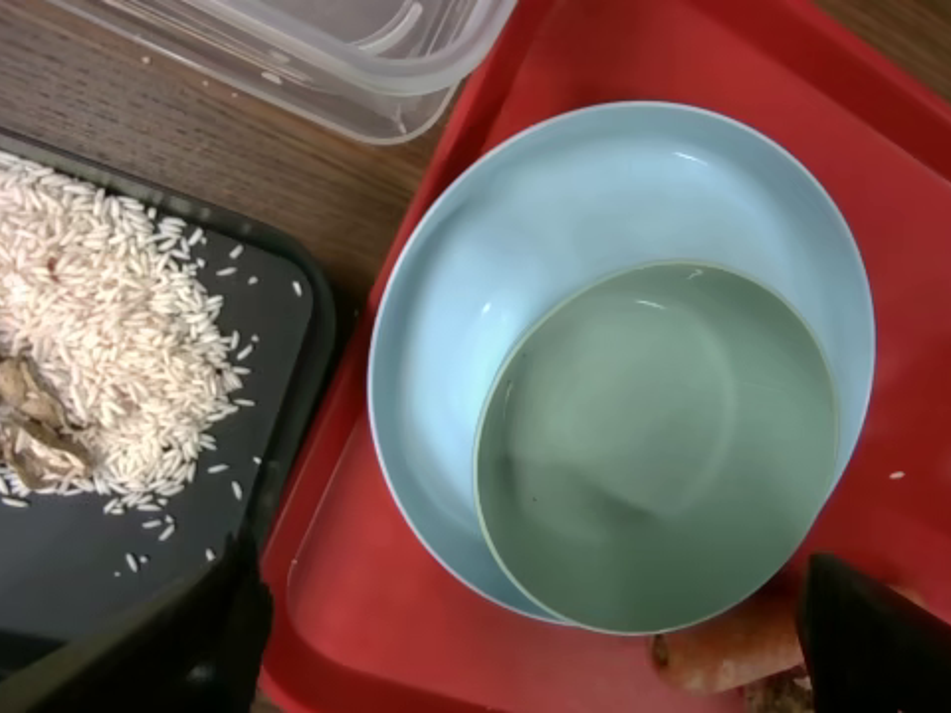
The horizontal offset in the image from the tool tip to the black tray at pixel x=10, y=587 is 171 millimetres to the left.
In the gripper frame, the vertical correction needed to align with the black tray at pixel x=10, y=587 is 87 millimetres down.
